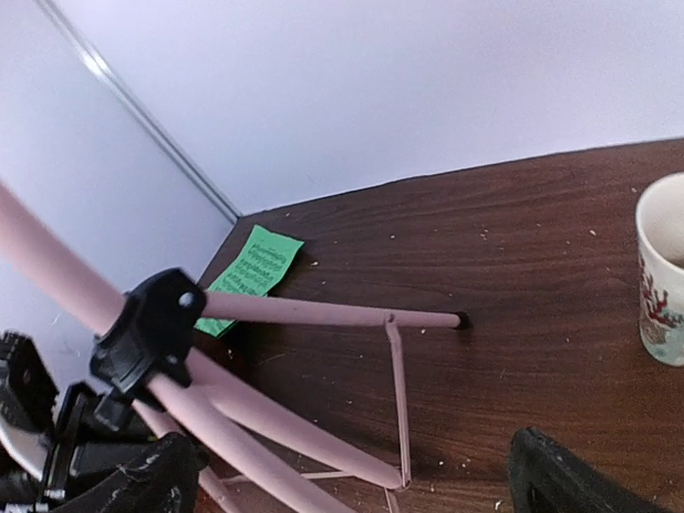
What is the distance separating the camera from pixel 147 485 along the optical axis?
2.60 inches

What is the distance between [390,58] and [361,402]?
44.3 cm

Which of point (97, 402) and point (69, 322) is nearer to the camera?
point (97, 402)

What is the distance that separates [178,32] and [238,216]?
511mm

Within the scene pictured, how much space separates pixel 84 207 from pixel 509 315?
0.81 meters

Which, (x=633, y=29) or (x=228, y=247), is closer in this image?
(x=633, y=29)

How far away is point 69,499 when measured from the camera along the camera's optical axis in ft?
0.44

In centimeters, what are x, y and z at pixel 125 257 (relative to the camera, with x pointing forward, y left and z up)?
(74.7, 48.4, -0.3)

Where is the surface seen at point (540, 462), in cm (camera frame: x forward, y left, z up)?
(7.2, -4.7, -4.9)

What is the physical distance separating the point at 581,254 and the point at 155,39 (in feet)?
2.57

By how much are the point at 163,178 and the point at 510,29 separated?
0.79m

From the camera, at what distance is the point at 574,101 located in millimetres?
397

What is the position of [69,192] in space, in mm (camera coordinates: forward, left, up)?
(643, 578, 135)

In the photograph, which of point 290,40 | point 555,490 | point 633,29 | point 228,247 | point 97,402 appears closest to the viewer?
point 555,490

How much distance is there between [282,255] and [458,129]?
0.36 m

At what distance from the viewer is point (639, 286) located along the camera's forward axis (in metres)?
0.28

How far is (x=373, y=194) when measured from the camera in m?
0.65

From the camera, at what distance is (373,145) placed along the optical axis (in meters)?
0.61

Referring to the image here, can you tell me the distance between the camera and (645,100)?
34.2cm

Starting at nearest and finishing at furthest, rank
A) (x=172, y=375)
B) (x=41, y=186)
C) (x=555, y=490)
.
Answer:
(x=555, y=490)
(x=172, y=375)
(x=41, y=186)

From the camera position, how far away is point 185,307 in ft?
0.47

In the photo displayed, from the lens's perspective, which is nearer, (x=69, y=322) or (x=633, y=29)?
(x=633, y=29)

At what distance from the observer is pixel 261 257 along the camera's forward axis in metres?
0.72
